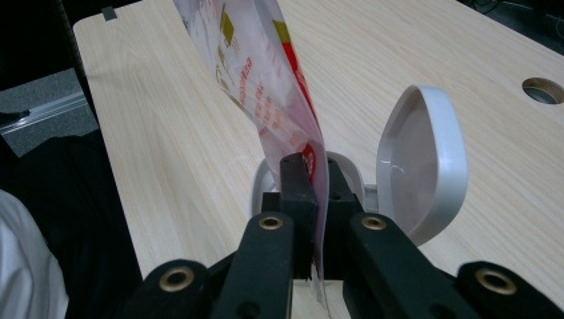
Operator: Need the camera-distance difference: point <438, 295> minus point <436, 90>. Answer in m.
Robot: -0.09 m
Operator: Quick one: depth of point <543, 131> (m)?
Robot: 0.34 m
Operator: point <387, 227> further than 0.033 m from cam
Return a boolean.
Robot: True
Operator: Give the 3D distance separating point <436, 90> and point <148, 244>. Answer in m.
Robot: 0.28 m
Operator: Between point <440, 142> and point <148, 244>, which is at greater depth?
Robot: Point <148, 244>
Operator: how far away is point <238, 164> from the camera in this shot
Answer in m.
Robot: 0.33 m
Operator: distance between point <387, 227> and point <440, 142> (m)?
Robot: 0.06 m
